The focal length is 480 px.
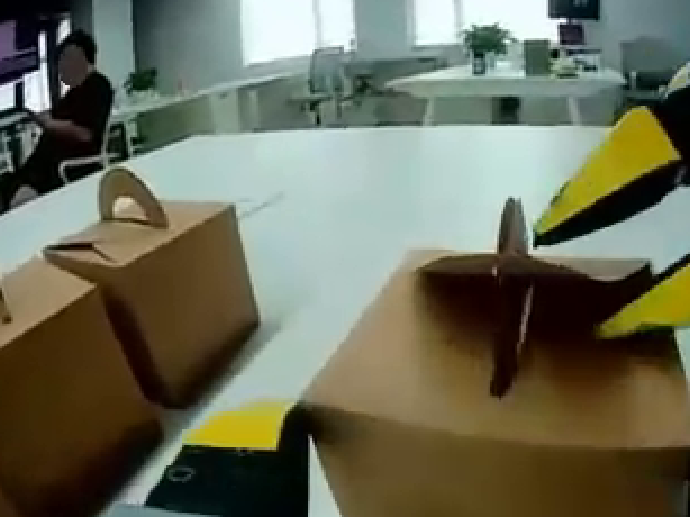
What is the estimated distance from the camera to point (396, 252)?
15.36 inches

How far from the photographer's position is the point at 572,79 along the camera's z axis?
1.823 m

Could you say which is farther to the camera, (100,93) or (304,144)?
(100,93)

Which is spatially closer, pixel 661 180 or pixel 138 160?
pixel 661 180

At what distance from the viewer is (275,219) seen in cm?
50.7

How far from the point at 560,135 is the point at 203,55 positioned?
5.685m

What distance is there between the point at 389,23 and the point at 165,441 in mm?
4913

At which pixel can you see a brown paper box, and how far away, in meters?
[497,430], 0.096 meters

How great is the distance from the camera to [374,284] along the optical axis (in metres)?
0.348

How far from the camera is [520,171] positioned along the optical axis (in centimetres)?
55.5

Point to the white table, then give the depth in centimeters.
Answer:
(407, 183), 56.6 centimeters

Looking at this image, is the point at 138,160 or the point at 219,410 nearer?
the point at 219,410

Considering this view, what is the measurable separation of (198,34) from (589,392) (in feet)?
20.540

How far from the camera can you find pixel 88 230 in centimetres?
26.6

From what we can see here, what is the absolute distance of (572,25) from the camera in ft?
11.958

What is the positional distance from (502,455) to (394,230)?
13.59 inches

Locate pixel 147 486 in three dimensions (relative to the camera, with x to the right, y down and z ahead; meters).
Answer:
(-0.102, 0.108, 0.196)

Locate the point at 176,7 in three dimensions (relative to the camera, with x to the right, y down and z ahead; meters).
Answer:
(-2.436, -3.073, 5.364)

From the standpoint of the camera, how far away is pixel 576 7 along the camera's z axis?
140.29 inches
